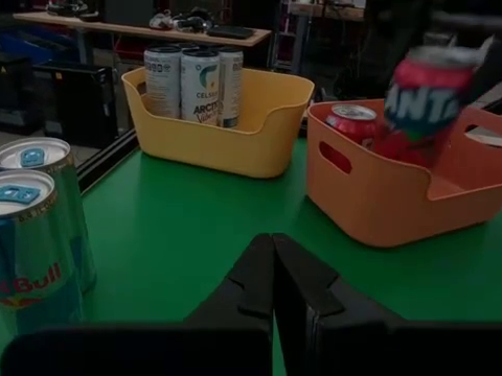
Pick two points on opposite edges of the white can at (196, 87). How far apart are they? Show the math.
Actual size ≈ 5.6 cm
Endpoints: (181, 87), (219, 87)
Apparent size = 219 - 181 = 38 px
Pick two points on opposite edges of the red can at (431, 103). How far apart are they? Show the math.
Actual size ≈ 6.0 cm
Endpoints: (390, 89), (459, 113)
Apparent size = √((459 - 390)² + (113 - 89)²) = 73 px
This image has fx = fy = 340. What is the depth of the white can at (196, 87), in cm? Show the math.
Distance from the camera = focal length · actual size / apparent size = 340 · 5.6 / 38 = 50.1 cm
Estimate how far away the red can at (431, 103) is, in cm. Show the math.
Distance from the camera = focal length · actual size / apparent size = 340 · 6.0 / 73 = 27.9 cm
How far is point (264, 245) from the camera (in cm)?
9.5
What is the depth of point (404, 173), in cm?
32.0
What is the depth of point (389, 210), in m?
0.348
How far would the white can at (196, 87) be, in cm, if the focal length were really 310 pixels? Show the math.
Distance from the camera = focal length · actual size / apparent size = 310 · 5.6 / 38 = 45.7 cm
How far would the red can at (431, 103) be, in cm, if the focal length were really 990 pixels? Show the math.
Distance from the camera = focal length · actual size / apparent size = 990 · 6.0 / 73 = 81.4 cm
